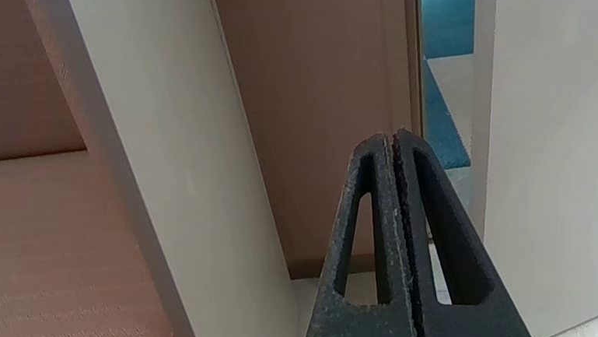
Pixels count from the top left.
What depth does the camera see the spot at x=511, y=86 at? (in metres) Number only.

0.57

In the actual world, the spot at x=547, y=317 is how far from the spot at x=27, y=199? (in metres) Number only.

0.82

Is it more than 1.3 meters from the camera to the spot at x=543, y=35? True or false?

false

